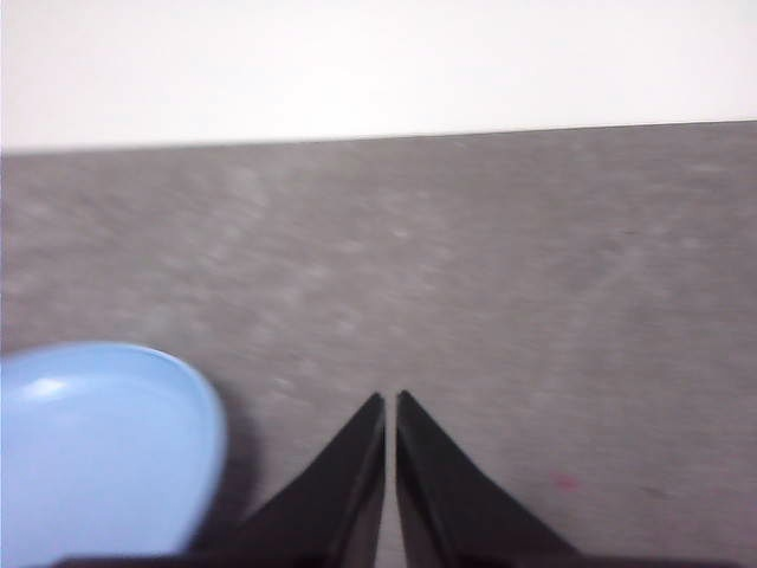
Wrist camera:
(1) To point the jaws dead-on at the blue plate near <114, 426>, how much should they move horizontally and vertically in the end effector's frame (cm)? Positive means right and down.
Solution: [-14.8, +10.4]
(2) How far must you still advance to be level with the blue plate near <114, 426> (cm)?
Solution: 13.7
